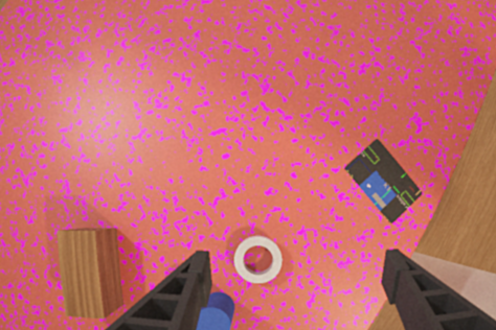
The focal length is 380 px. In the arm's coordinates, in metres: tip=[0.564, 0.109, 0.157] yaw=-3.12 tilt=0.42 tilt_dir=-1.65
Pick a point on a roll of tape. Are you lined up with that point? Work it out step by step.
Roll of tape: at (256, 275)
Where the gripper would land: (275, 230)
Offset right in the image ≈ -0.020 m
Offset up in the image ≈ -0.046 m
Image right, in the arm's axes = (cos(yaw), sin(yaw)) = (cos(-3.12), sin(-3.12)) = (-1.000, -0.022)
Image up, in the arm's axes = (-sin(yaw), cos(yaw)) = (0.022, -1.000)
Move = offset right × image right + offset up × image up = -0.020 × (-1.000, -0.022) + (-0.046) × (0.022, -1.000) = (0.019, 0.046) m
New position = tip + move = (0.564, 0.109) + (0.019, 0.046) = (0.583, 0.155) m
Length of the move = √(0.019² + 0.046²) = 0.050 m
Lined up (within 0.02 m)? 0.050 ≥ 0.02, so no
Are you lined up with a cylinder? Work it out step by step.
Cylinder: at (216, 317)
Where the gripper would land: (275, 230)
Offset right in the image ≈ -0.058 m
Offset up in the image ≈ -0.080 m
Image right, in the arm's axes = (cos(yaw), sin(yaw)) = (cos(-3.12), sin(-3.12)) = (-1.000, -0.022)
Image up, in the arm's axes = (-sin(yaw), cos(yaw)) = (0.022, -1.000)
Move = offset right × image right + offset up × image up = -0.058 × (-1.000, -0.022) + (-0.080) × (0.022, -1.000) = (0.056, 0.081) m
New position = tip + move = (0.564, 0.109) + (0.056, 0.081) = (0.620, 0.190) m
Length of the move = √(0.056² + 0.081²) = 0.098 m
Lined up (within 0.02 m)? 0.098 ≥ 0.02, so no
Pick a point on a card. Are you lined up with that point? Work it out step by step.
Card: at (383, 181)
Where the gripper would land: (275, 230)
Offset right in the image ≈ 0.122 m
Offset up in the image ≈ 0.053 m
Image right, in the arm's axes = (cos(yaw), sin(yaw)) = (cos(-3.12), sin(-3.12)) = (-1.000, -0.022)
Image up, in the arm's axes = (-sin(yaw), cos(yaw)) = (0.022, -1.000)
Move = offset right × image right + offset up × image up = 0.122 × (-1.000, -0.022) + 0.053 × (0.022, -1.000) = (-0.121, -0.056) m
New position = tip + move = (0.564, 0.109) + (-0.121, -0.056) = (0.443, 0.053) m
Length of the move = √((-0.121)² + (-0.056)²) = 0.133 m
Lined up (within 0.02 m)? 0.133 ≥ 0.02, so no
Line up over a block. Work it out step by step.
Block: at (90, 272)
Where the gripper would land: (275, 230)
Offset right in the image ≈ -0.186 m
Offset up in the image ≈ -0.044 m
Image right, in the arm's axes = (cos(yaw), sin(yaw)) = (cos(-3.12), sin(-3.12)) = (-1.000, -0.022)
Image up, in the arm's axes = (-sin(yaw), cos(yaw)) = (0.022, -1.000)
Move = offset right × image right + offset up × image up = -0.186 × (-1.000, -0.022) + (-0.044) × (0.022, -1.000) = (0.185, 0.048) m
New position = tip + move = (0.564, 0.109) + (0.185, 0.048) = (0.749, 0.157) m
Length of the move = √(0.185² + 0.048²) = 0.191 m
Lined up before the move (within 0.02 m)? 0.191 ≥ 0.02, so no
